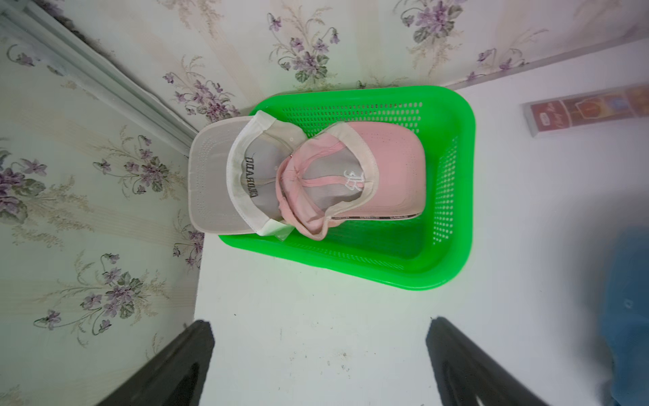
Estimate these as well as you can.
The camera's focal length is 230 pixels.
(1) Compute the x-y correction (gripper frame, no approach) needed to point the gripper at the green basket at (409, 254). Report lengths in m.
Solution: Aligning the claw with the green basket at (409, 254) in the end effector's frame takes 0.137 m to the right and 0.140 m down.
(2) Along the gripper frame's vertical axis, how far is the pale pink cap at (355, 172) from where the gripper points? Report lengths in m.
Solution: In the gripper frame, the vertical correction needed to align with the pale pink cap at (355, 172) is 0.055 m down.
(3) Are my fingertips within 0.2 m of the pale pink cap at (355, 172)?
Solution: no
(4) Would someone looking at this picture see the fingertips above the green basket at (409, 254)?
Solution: No.
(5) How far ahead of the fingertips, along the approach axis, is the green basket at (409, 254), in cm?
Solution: That'd be 21.5 cm.
